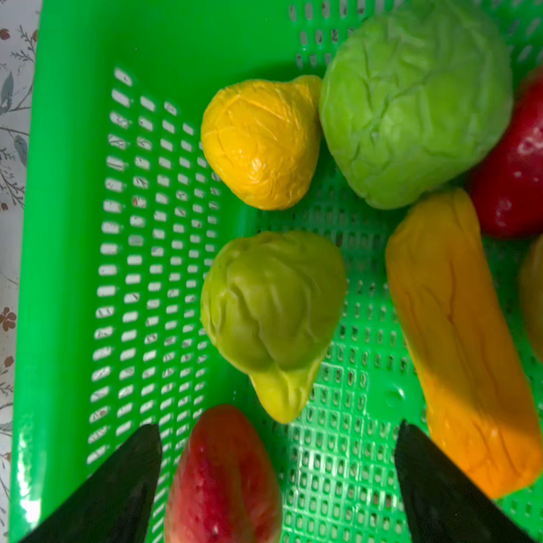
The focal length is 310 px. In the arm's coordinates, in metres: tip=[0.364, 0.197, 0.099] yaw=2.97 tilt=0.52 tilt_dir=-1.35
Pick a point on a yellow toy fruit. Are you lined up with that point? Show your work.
Yellow toy fruit: at (260, 130)
Where the gripper would land: (297, 385)
Offset right in the image ~ -0.012 m
Offset up in the image ~ 0.103 m
Image right, in the arm's axes = (cos(yaw), sin(yaw)) = (cos(2.97), sin(2.97)) = (-0.985, 0.171)
Image up, in the arm's axes = (-sin(yaw), cos(yaw)) = (-0.171, -0.985)
Move = offset right * image right + offset up * image up = -0.012 * (-0.985, 0.171) + 0.103 * (-0.171, -0.985) = (-0.006, -0.104) m
New position = tip + move = (0.364, 0.197) + (-0.006, -0.104) = (0.358, 0.093) m
Length of the move = sqrt((-0.006)**2 + (-0.104)**2) = 0.104 m
Lined up (within 0.02 m)? 0.104 >= 0.02, so no
